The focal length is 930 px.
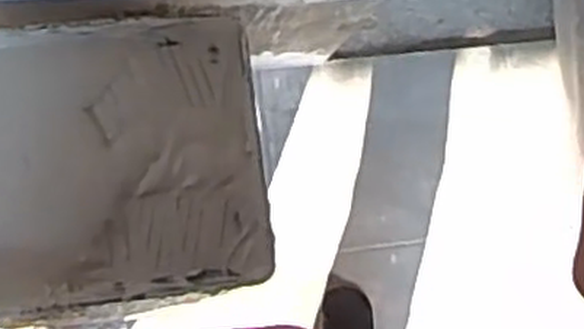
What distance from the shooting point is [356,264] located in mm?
1404

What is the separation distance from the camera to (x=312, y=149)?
142.4cm

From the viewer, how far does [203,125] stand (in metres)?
0.93

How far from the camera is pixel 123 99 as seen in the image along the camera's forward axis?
0.93m

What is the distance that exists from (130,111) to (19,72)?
117 mm

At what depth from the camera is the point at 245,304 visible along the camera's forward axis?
1.37 m

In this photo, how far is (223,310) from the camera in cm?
134.0

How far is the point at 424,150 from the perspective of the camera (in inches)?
56.86

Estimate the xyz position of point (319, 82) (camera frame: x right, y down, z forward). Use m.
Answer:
(0.042, -0.127, 1.438)

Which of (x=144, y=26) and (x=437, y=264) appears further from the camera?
(x=437, y=264)

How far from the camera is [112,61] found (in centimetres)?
92.5

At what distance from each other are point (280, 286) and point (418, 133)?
0.32 m

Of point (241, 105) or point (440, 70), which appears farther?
point (440, 70)

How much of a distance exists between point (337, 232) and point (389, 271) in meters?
0.10

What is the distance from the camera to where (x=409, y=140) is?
1.44 m

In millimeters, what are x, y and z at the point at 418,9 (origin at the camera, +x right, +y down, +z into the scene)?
(202, -249, 1505)

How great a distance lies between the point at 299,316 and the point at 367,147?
277mm

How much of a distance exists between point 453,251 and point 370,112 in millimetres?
241

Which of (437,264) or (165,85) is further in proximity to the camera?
(437,264)

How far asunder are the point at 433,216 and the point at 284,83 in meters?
0.30

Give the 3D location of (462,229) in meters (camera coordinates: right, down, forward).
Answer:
(0.255, 0.097, 1.436)
